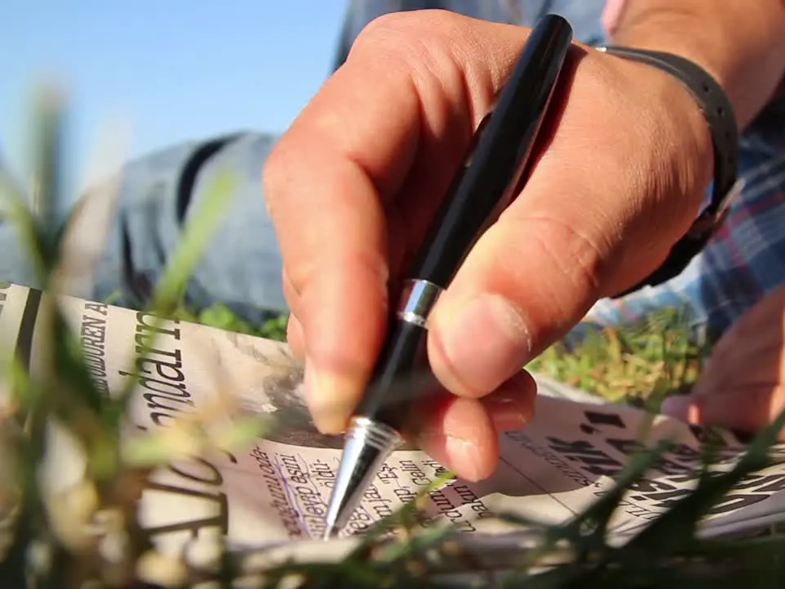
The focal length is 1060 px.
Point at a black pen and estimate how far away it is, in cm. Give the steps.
Position in the image: (445, 258)
Opposite edges: (324, 535), (558, 19)
Apparent size = √((558 − 324)² + (535 − 19)²) = 567 px
Real size ≈ 13.2 cm
Distance = focal length × real size / apparent size = 1060 × 13.2 / 567 = 24.7 cm
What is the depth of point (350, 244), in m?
0.241
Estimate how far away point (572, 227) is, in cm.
24.9
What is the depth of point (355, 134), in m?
0.263
